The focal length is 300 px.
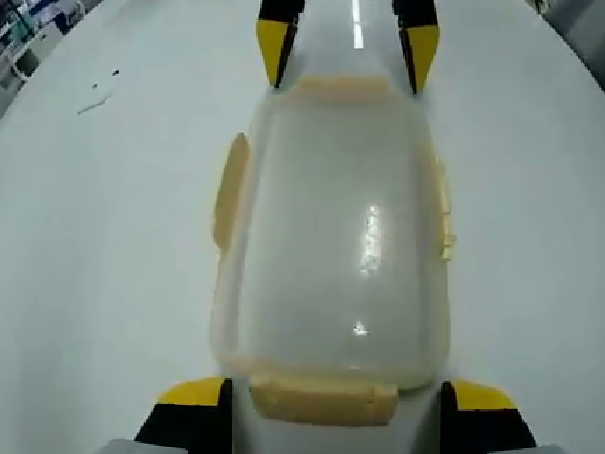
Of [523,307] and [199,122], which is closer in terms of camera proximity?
[523,307]

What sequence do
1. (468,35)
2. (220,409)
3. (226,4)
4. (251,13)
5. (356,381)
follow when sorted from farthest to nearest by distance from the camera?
(226,4) > (251,13) > (468,35) > (356,381) > (220,409)

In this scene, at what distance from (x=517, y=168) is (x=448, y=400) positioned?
0.147 meters

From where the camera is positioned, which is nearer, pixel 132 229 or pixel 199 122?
pixel 132 229

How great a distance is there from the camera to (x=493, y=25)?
22.4 centimetres

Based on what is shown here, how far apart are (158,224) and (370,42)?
8.58 inches

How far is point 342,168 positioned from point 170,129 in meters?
0.138

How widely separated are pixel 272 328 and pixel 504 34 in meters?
0.360

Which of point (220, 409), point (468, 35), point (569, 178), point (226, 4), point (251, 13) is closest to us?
point (220, 409)

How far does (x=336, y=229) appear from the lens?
0.489 ft

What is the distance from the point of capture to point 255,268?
0.148m

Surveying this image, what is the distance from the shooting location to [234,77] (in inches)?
8.54

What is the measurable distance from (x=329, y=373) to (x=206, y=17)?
39.9 centimetres

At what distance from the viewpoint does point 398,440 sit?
0.340 feet

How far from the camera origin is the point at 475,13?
23.8cm

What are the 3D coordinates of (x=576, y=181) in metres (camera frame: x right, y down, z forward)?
(0.188, -0.037, 0.138)

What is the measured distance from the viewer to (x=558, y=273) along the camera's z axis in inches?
4.68

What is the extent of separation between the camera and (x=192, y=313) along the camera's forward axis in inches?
5.65

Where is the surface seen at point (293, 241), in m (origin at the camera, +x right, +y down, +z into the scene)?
(-0.005, 0.007, 0.150)

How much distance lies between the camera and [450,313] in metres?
0.124

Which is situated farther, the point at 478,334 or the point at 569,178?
the point at 569,178

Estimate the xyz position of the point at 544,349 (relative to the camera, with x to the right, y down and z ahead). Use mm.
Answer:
(124, 62, 105)

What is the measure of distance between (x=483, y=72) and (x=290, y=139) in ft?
0.570
